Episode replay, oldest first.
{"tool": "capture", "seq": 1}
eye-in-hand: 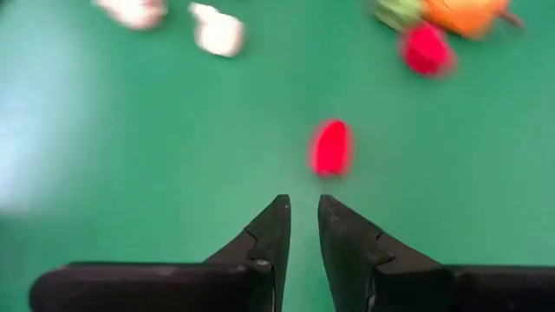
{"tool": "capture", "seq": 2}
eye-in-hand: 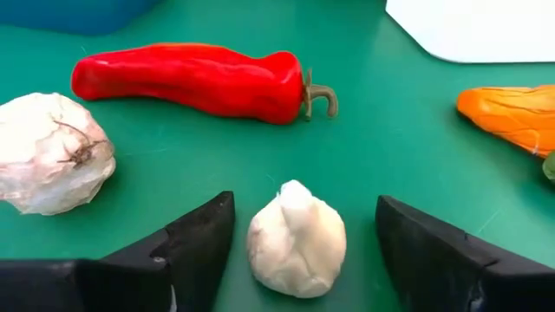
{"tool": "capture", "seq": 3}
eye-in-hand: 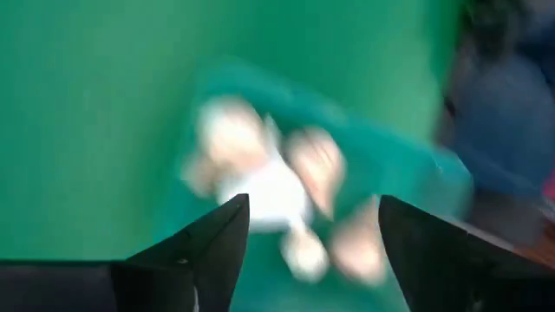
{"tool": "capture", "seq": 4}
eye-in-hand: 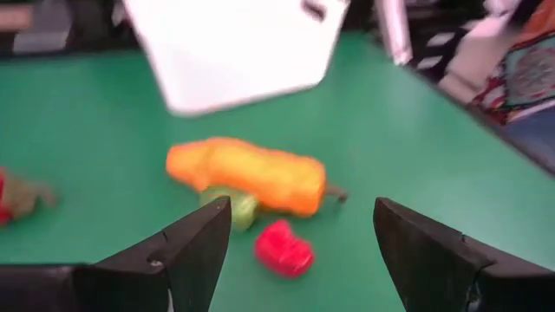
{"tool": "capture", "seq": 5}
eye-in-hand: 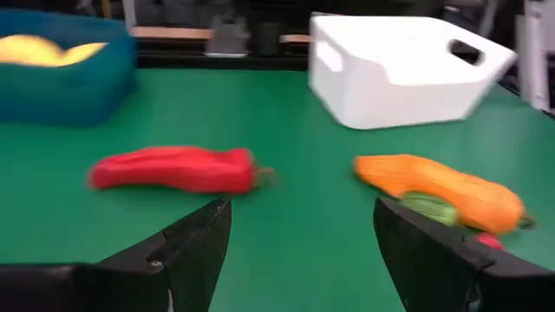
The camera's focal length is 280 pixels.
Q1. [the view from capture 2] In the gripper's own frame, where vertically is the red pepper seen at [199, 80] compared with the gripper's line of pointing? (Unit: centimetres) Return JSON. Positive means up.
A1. {"up_cm": 4.5}

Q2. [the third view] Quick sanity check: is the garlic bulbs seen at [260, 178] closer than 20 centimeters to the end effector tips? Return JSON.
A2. {"estimate": true}

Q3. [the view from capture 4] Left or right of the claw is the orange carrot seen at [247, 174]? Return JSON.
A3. {"estimate": "left"}

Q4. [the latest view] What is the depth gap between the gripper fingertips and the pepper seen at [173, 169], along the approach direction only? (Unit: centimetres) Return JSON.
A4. {"estimate_cm": 9.1}

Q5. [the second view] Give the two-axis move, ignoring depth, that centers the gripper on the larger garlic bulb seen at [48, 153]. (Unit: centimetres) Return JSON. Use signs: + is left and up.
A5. {"left_cm": 8.4, "up_cm": 2.6}

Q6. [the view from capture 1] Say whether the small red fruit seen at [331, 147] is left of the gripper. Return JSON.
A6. {"estimate": false}

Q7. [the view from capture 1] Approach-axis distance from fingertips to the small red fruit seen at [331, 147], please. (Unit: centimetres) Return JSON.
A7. {"estimate_cm": 7.1}

